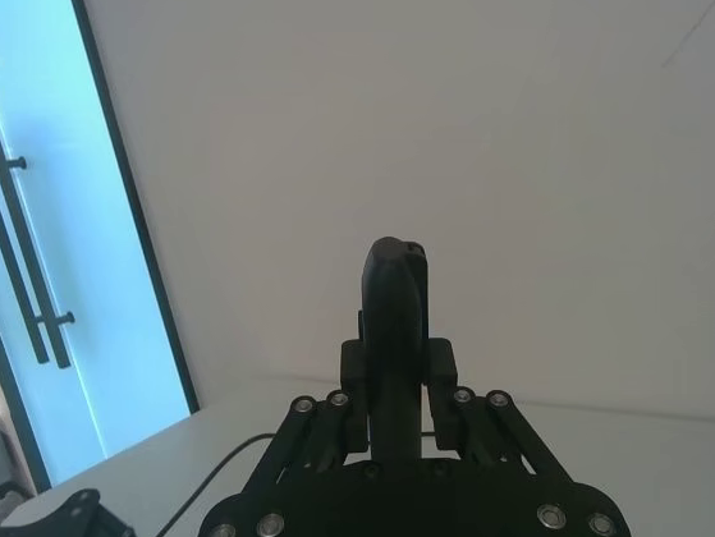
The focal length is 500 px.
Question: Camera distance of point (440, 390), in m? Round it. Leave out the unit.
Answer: 0.16

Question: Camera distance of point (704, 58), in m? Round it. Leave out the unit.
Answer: 0.45

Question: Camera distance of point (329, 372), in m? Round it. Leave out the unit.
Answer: 0.92

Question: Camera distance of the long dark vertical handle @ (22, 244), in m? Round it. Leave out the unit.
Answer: 1.68

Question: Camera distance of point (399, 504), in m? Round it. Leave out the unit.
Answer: 0.11

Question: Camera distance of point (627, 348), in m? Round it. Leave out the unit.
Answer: 0.57

